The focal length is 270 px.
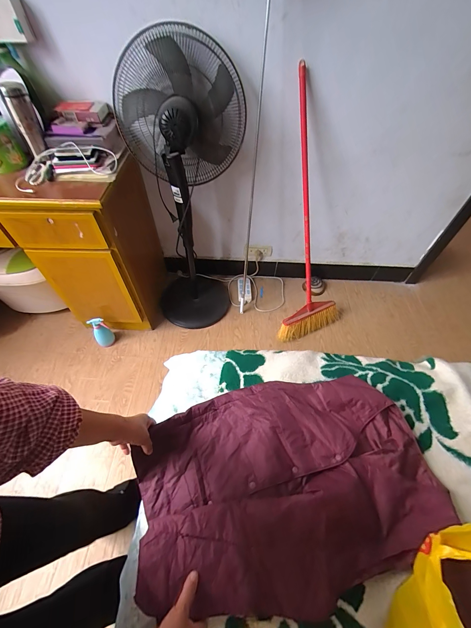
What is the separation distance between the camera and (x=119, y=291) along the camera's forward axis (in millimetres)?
1177

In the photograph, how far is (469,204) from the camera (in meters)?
1.265

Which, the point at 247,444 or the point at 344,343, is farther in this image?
the point at 344,343

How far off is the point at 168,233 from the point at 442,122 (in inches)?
49.86

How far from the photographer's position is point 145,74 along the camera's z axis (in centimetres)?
100.8

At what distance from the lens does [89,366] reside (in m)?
1.306

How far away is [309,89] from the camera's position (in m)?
0.954

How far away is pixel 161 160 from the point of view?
1014 mm

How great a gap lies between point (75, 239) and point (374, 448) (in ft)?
3.575

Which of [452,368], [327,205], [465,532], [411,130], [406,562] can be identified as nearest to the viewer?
[465,532]

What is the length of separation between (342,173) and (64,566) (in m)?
1.773

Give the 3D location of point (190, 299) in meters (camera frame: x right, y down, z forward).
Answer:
(-0.257, -0.081, 1.529)

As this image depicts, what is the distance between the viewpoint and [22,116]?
88.9 centimetres

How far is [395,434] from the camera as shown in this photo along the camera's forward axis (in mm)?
616

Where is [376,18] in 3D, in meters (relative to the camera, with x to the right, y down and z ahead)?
(0.418, -0.876, 0.797)

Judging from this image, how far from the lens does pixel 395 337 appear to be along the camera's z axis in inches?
55.99

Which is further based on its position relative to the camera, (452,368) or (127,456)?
(127,456)

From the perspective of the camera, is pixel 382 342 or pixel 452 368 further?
pixel 382 342

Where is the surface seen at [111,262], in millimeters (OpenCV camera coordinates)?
(-478, -197, 1039)

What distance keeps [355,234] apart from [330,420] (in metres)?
1.122

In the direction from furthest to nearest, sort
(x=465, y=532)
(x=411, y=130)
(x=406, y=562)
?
(x=411, y=130) → (x=406, y=562) → (x=465, y=532)

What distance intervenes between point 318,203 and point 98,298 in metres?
1.114

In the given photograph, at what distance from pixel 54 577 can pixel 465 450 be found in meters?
1.232
